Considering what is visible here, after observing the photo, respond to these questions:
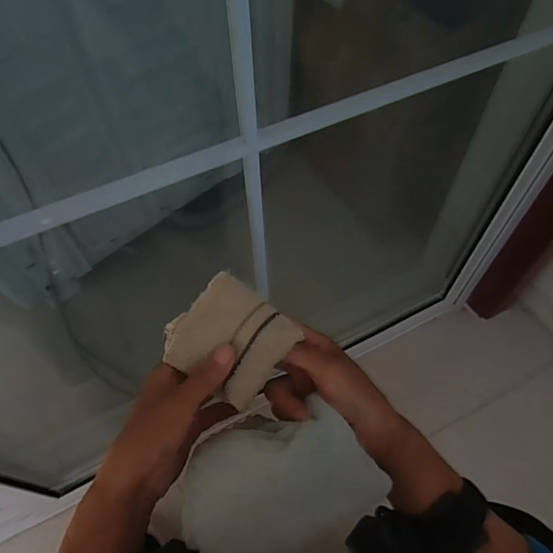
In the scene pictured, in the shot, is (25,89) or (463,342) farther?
(463,342)

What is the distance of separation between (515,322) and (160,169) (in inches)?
32.09

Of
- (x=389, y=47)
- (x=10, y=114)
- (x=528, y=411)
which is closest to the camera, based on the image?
(x=10, y=114)

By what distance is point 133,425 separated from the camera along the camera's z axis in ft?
1.010

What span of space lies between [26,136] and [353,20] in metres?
0.566

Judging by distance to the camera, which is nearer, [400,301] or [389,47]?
[389,47]

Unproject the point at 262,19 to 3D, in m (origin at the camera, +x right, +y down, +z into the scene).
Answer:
(-0.027, -0.493, 0.846)

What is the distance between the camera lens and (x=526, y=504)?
77.5cm

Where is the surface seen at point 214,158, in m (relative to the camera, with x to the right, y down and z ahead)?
(-0.049, -0.094, 0.350)

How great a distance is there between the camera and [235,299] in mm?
352

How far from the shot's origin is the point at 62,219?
1.053 feet

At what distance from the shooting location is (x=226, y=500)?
0.921ft

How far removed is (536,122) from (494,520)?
475 millimetres

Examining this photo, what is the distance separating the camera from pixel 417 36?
25.08 inches

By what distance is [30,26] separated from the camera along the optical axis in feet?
1.843

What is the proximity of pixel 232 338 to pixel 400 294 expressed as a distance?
689 mm

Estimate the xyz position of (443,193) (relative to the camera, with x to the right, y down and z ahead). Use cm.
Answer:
(32.2, -15.9, 85.0)

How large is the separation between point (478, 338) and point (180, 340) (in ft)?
2.444

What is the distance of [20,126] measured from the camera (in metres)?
0.614

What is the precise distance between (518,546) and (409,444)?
0.090 meters

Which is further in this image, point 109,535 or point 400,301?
point 400,301

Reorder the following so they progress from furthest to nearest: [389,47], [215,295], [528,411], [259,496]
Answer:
1. [528,411]
2. [389,47]
3. [215,295]
4. [259,496]

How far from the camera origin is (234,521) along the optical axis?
11.03 inches
